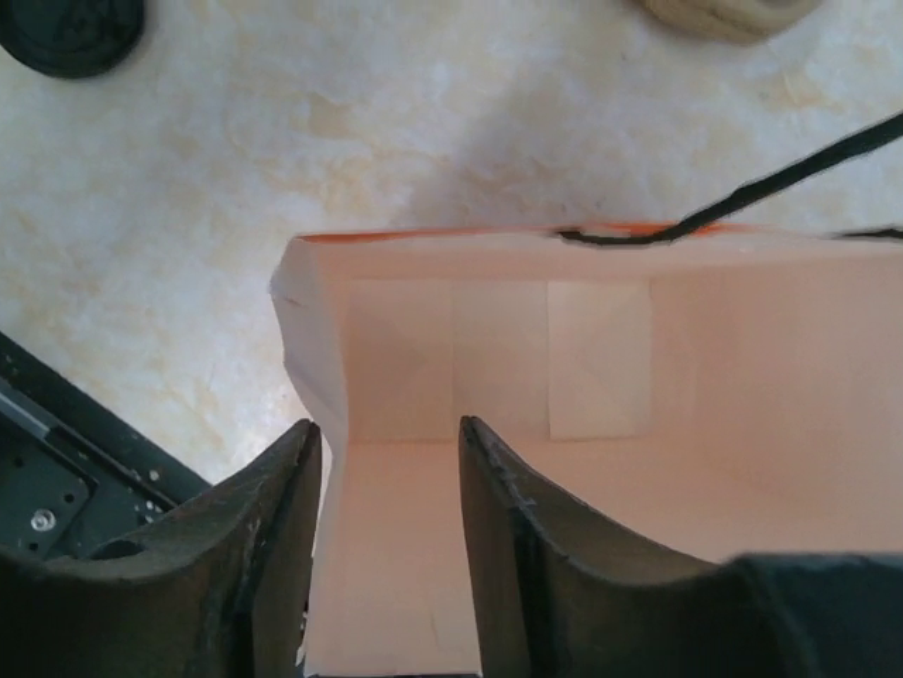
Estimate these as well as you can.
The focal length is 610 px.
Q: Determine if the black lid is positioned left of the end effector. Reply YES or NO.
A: YES.
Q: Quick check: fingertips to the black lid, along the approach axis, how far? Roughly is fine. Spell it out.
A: Thirty centimetres.
